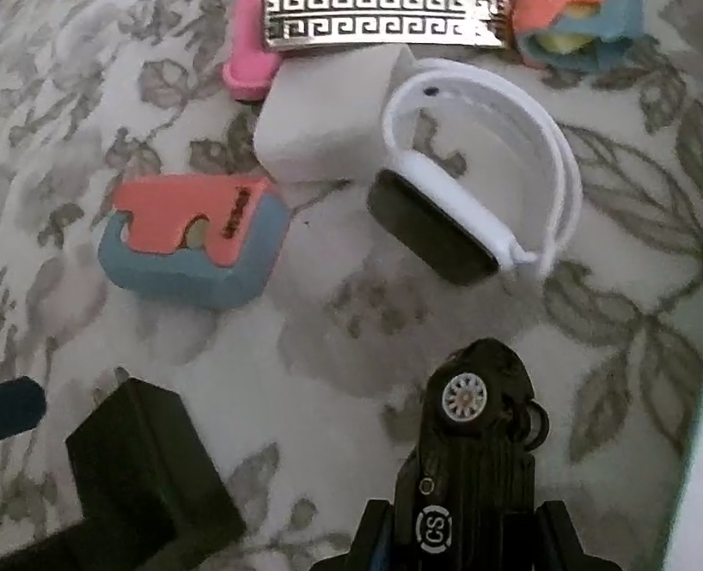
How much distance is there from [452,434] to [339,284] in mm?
69

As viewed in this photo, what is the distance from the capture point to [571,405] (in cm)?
12.0

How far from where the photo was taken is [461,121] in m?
0.162

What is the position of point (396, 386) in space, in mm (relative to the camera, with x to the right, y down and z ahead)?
(12, 27, 140)

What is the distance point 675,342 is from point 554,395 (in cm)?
3.5

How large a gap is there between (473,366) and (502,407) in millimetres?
10

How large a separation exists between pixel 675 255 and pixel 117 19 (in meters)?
0.341

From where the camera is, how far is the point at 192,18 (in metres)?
0.252

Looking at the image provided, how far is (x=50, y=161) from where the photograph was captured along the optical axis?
0.260m

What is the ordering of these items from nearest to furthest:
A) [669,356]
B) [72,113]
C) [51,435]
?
1. [669,356]
2. [51,435]
3. [72,113]

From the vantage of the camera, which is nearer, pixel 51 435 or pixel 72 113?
pixel 51 435

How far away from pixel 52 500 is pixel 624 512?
0.207 m

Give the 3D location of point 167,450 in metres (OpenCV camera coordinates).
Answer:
(-0.053, 0.043, 0.136)

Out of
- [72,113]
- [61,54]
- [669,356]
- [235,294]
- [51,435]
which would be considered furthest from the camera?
[61,54]

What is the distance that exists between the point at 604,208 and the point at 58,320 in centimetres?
21.5

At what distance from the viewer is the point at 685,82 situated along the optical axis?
0.139 metres

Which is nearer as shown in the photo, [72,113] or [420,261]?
[420,261]

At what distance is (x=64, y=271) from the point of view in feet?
0.712

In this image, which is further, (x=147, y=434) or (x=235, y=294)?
(x=235, y=294)

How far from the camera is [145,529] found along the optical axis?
0.124 metres

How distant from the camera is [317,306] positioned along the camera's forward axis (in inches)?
6.20

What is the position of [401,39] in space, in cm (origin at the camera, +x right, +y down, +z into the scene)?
(1.2, -7.8, 15.5)

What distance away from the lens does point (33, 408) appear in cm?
15.7
